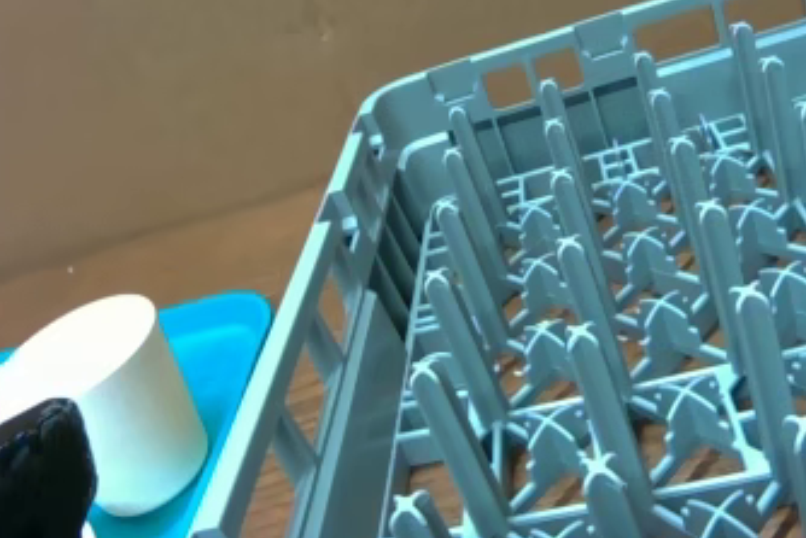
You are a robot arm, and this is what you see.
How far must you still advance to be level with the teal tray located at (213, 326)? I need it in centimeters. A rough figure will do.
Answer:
34 centimeters
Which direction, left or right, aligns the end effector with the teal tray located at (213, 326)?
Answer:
left
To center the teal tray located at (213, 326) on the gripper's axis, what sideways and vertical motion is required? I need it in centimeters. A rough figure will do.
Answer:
left: 16 centimeters, down: 24 centimeters
